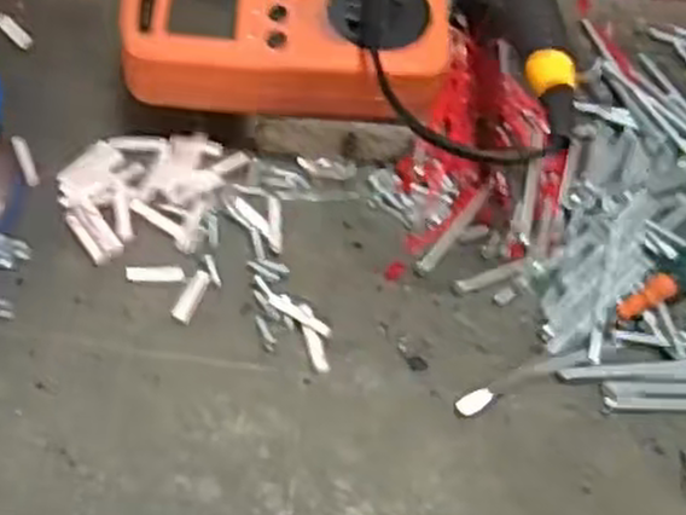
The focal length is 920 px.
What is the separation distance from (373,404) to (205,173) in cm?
11.8

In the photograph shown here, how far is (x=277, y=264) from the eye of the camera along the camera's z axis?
0.373 m

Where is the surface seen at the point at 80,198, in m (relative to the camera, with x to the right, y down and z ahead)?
(-0.109, -0.025, 0.372)

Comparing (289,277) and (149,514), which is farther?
(289,277)

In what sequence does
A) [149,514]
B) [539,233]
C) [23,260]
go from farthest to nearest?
[539,233]
[23,260]
[149,514]

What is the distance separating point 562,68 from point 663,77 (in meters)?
0.157

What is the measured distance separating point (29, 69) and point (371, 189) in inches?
6.50

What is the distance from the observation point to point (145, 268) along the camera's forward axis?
0.364 meters

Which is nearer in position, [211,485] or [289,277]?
[211,485]

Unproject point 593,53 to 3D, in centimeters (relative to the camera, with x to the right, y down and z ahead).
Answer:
(12.3, -10.2, 46.4)

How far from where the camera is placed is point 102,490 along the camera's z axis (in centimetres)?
32.6

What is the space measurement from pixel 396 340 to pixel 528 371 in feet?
0.170

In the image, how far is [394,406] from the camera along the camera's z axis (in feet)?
1.173

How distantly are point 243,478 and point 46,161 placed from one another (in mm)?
158

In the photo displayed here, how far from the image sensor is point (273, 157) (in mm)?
397

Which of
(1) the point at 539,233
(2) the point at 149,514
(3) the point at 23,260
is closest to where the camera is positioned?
(2) the point at 149,514

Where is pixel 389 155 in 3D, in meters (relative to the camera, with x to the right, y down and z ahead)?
(0.019, -0.045, 0.400)

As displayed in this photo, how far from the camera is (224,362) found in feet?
1.163

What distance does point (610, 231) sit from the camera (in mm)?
397

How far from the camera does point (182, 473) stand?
1.098 feet

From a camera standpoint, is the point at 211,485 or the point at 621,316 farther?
the point at 621,316

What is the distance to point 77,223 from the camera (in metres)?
0.367

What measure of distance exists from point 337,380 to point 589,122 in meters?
0.174
